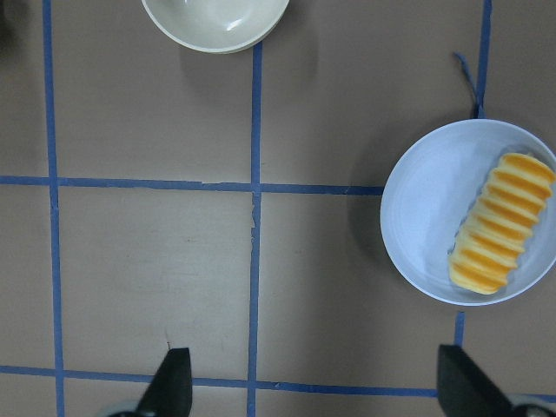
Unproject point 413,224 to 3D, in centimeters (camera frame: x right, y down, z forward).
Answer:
(15.0, 1.6, 45.5)

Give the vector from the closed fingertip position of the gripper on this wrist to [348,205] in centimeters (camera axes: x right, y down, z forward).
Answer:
(6.5, -6.3, 29.7)

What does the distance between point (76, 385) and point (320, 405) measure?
301mm

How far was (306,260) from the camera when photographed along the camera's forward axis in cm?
46.7

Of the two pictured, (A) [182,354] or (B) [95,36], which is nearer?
(A) [182,354]

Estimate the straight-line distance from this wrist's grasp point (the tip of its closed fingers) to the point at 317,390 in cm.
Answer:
36.1

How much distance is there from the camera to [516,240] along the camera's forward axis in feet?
1.35

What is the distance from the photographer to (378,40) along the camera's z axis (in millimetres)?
435

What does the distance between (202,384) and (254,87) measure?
35.7 cm

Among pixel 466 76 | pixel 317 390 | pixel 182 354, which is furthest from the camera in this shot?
pixel 317 390

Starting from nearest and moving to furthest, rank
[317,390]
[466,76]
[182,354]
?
1. [182,354]
2. [466,76]
3. [317,390]

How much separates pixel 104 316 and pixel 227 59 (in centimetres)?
33.5

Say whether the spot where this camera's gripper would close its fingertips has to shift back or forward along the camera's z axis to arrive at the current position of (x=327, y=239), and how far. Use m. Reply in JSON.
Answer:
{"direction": "forward", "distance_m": 0.303}

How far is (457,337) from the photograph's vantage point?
0.47 metres

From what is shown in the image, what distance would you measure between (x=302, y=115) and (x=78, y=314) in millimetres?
358

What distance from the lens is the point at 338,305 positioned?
18.55 inches

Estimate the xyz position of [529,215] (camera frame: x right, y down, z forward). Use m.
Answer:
(0.252, 0.006, 0.407)

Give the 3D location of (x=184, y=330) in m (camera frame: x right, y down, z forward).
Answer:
(-0.115, 0.145, 0.484)

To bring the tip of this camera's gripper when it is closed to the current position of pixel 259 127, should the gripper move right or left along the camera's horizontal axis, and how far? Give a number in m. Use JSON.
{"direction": "left", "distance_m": 0.036}

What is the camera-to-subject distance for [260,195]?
460mm

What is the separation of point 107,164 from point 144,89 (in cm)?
9.7

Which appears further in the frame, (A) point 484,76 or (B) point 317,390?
(B) point 317,390

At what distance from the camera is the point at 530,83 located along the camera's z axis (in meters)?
0.43

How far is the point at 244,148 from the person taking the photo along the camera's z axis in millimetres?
455

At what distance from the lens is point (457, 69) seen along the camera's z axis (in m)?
0.43

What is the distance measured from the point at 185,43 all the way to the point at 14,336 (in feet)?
1.34

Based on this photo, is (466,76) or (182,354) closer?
(182,354)
